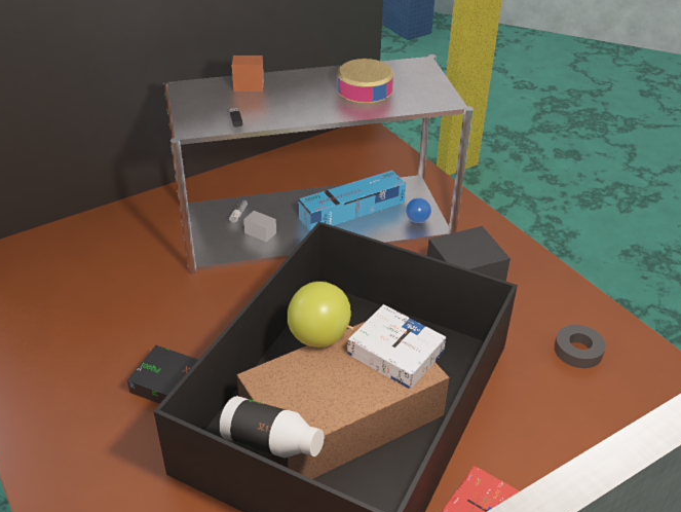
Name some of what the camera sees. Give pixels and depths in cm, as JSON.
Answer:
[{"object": "ball", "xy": [418, 210], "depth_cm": 134.2}, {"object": "box", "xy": [342, 401], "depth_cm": 98.2}]

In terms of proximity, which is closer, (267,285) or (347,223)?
(267,285)

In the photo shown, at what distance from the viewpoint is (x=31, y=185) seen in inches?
51.64

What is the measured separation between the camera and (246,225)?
1.33m

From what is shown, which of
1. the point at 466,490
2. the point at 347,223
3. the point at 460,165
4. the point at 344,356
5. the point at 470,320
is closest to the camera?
the point at 466,490

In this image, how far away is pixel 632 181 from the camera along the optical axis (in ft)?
8.54

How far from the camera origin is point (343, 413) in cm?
96.8

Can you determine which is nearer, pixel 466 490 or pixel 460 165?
pixel 466 490

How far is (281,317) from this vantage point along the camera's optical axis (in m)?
1.16

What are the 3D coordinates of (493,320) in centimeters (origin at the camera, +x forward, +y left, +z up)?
(113.6, -21.3, -9.0)

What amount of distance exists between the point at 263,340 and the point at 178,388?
0.20 meters

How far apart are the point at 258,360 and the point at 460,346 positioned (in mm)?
288

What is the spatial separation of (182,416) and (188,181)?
607mm

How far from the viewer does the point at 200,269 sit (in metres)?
1.28

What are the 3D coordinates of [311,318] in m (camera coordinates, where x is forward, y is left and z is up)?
(0.998, 0.036, -0.077)

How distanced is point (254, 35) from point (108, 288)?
1.644 feet

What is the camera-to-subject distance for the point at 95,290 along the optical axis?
4.073ft

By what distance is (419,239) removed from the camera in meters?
1.34
